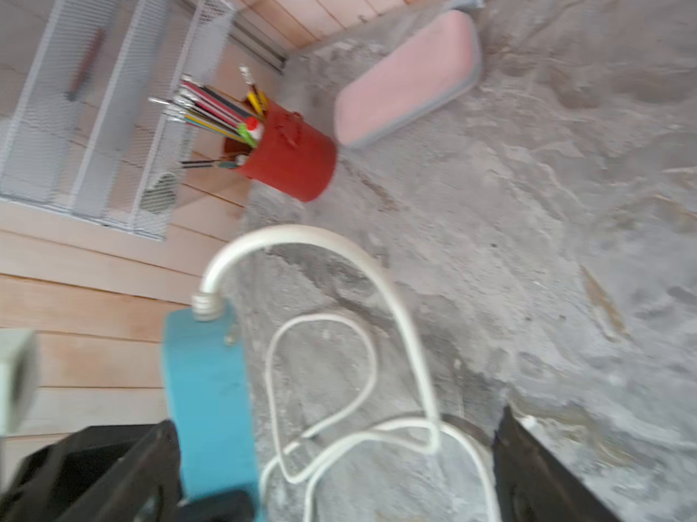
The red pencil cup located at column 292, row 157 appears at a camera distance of 44.4 cm.
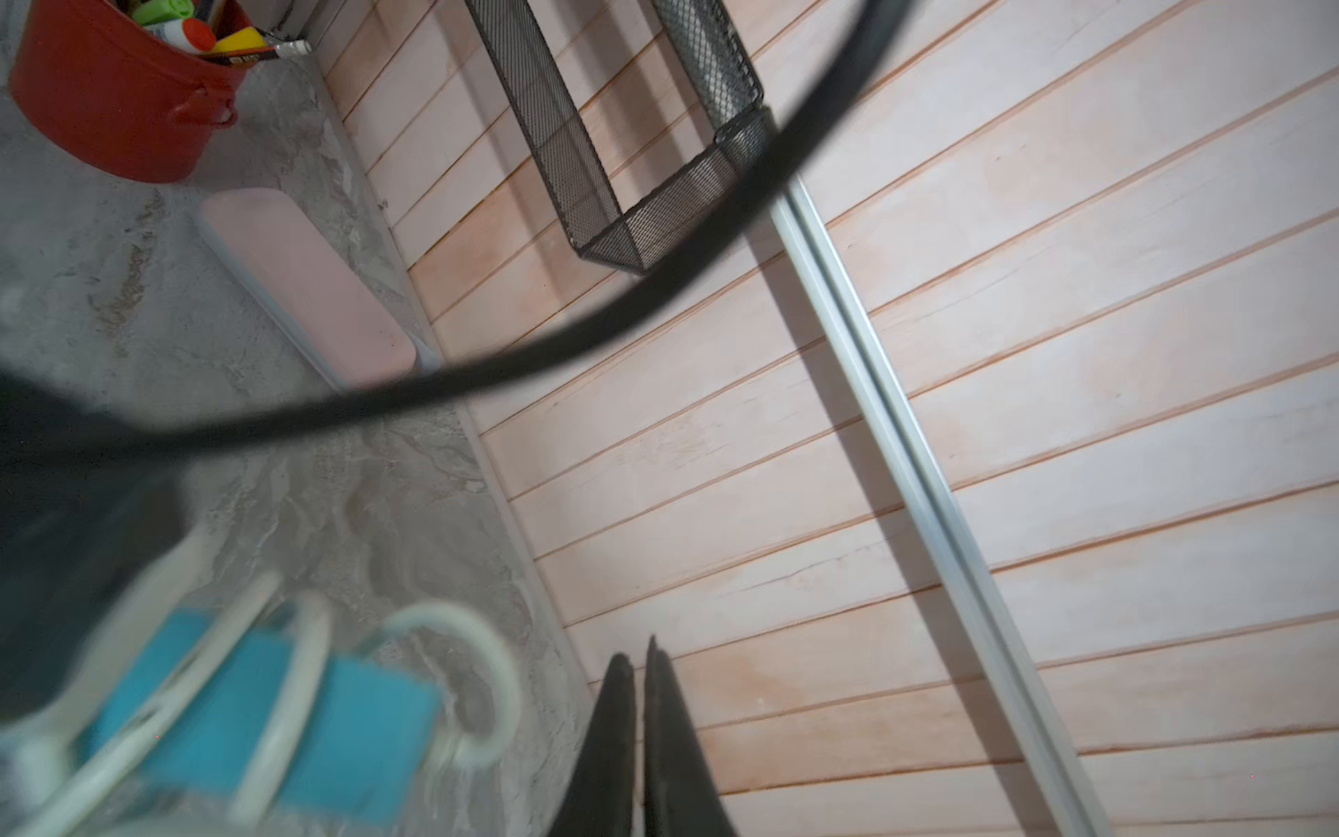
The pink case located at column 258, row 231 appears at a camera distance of 35.2 cm.
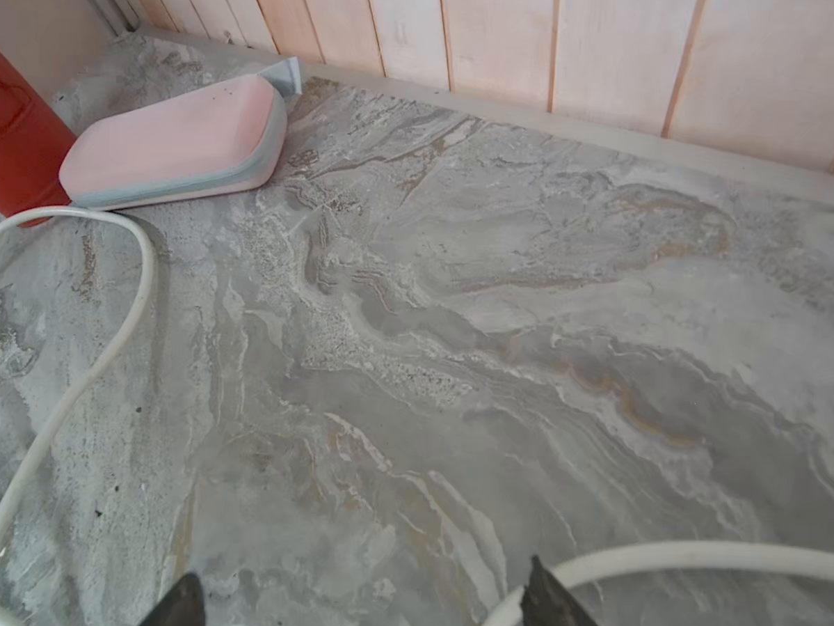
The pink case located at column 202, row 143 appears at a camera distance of 30.6 cm.
